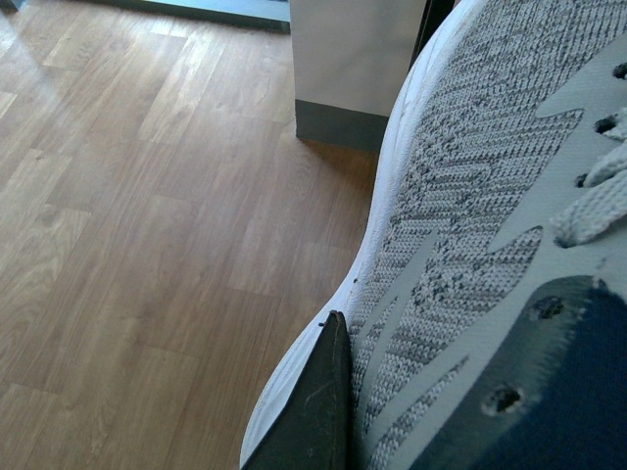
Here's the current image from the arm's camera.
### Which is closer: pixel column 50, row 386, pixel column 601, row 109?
Pixel column 601, row 109.

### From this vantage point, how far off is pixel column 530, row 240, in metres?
0.066m.

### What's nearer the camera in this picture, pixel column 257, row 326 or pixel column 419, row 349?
Pixel column 419, row 349.

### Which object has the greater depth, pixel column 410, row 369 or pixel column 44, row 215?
Pixel column 44, row 215.

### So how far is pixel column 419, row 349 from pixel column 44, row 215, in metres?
0.853m.

